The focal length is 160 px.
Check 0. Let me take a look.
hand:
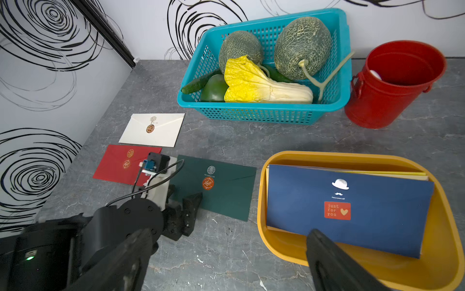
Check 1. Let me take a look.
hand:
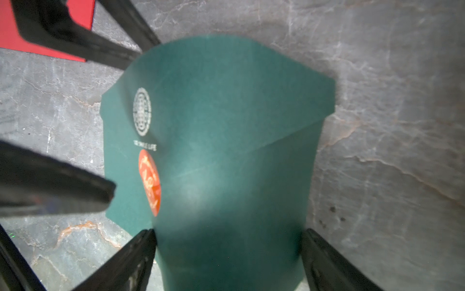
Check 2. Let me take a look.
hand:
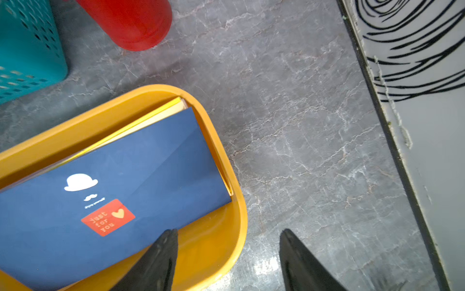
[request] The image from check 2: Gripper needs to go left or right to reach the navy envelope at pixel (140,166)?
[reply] left
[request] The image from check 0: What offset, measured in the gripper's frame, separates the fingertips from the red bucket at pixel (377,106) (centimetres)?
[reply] right by 26.5cm, then up by 1.6cm, then forward by 22.8cm
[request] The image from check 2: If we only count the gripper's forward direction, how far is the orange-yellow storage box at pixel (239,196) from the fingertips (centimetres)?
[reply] 4.1cm
